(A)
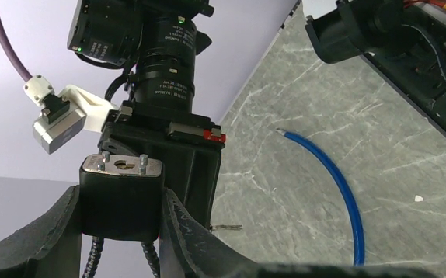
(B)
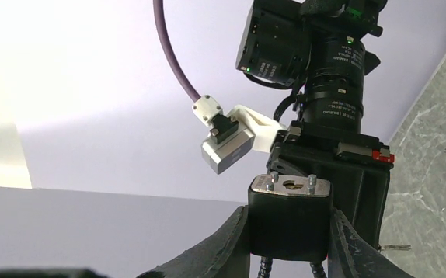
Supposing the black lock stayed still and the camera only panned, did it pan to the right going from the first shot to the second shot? No
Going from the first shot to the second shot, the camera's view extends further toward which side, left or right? Left
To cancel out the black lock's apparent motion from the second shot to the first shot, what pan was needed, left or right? Left
